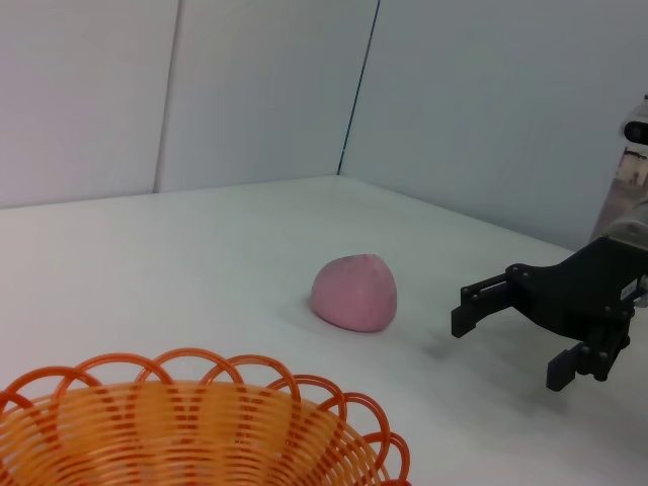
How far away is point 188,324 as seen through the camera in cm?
39.0

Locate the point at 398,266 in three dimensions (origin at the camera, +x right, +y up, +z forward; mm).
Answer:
(77, -20, 585)

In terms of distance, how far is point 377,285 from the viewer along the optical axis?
0.427 m

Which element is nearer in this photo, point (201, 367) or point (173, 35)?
point (201, 367)

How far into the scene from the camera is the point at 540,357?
453 millimetres

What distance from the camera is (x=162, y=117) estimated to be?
610mm

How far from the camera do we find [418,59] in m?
0.849

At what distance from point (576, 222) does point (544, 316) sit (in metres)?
0.453

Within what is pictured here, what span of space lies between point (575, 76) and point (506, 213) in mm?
188

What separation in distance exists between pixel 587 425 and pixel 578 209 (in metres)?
0.469

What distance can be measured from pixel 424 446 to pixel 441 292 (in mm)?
238

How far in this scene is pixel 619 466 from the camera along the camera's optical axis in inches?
13.38

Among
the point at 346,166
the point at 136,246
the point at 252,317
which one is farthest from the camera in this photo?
the point at 346,166

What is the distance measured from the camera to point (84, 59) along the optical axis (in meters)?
0.518

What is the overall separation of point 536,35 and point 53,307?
65.6 centimetres

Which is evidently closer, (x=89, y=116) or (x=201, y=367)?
(x=201, y=367)

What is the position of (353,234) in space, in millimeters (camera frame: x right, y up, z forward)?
(39, 12, 659)

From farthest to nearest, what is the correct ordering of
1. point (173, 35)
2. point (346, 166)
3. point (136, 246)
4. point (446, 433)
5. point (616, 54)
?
point (346, 166) → point (616, 54) → point (173, 35) → point (136, 246) → point (446, 433)

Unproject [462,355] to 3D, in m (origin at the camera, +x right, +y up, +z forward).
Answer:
(0.101, -0.076, 0.430)

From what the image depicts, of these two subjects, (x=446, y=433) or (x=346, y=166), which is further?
(x=346, y=166)

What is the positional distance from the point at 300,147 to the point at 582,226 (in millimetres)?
376

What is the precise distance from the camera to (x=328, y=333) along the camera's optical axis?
0.419 metres

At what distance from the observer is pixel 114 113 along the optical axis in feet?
1.847
